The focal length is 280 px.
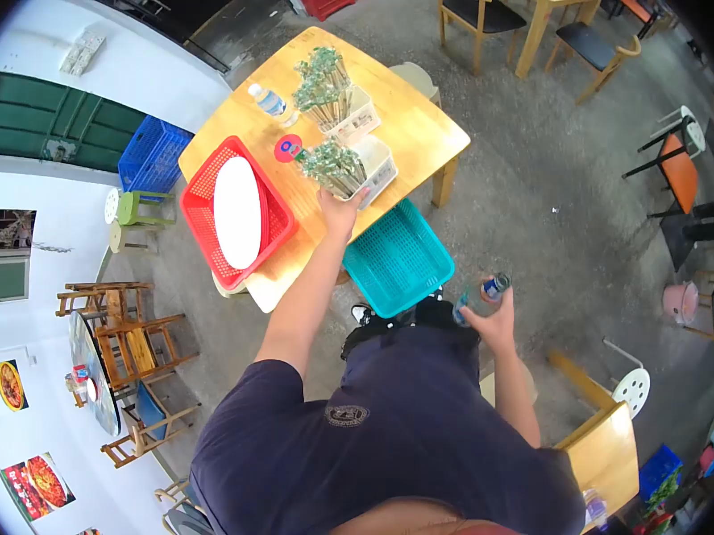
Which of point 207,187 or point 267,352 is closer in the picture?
point 267,352

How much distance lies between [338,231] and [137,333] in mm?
1875

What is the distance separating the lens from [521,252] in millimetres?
1324

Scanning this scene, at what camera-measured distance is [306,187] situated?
765 millimetres

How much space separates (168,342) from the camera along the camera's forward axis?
1.72 meters

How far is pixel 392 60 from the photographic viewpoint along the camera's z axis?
4.603 feet

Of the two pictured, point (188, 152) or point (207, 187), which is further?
point (188, 152)

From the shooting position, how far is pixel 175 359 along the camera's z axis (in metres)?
1.83

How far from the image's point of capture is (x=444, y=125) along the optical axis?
65.9 cm

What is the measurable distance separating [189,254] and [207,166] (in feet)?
4.49

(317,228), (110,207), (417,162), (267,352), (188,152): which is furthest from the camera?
(110,207)

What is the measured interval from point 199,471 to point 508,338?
483mm

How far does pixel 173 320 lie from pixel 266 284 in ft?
5.56

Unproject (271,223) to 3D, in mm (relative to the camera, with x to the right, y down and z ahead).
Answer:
(-248, -130, 772)

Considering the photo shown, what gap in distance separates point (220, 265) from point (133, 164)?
185.5 centimetres

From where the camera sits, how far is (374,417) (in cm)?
26.2

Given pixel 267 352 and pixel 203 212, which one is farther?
pixel 203 212

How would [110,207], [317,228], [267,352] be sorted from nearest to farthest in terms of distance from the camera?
[267,352], [317,228], [110,207]

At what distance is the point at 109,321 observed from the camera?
1588 millimetres

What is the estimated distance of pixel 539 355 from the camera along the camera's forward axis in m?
1.25

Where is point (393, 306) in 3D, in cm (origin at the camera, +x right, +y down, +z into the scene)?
(12.1, 12.7, 88.9)

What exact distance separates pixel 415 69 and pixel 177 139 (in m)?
1.71

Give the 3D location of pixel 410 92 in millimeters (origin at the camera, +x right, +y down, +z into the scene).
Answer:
(156, -501, 665)
